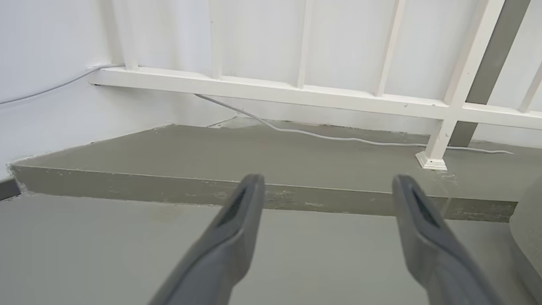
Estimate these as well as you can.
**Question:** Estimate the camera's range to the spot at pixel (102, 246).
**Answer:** 688 mm.

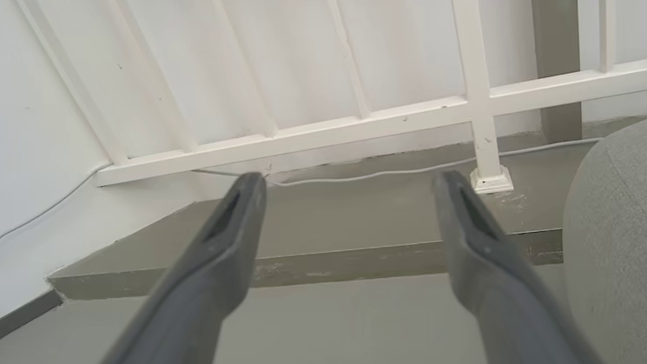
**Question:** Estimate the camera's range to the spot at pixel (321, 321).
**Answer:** 752 mm.

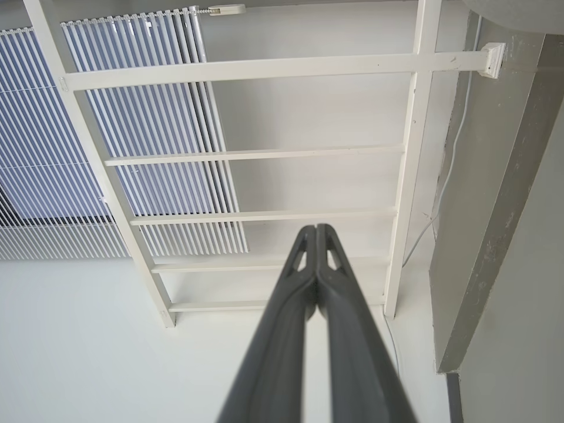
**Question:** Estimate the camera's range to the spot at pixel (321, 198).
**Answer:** 1105 mm.

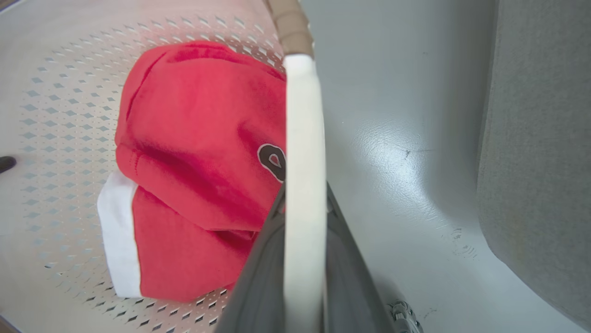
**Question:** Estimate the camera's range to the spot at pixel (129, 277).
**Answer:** 174 mm.

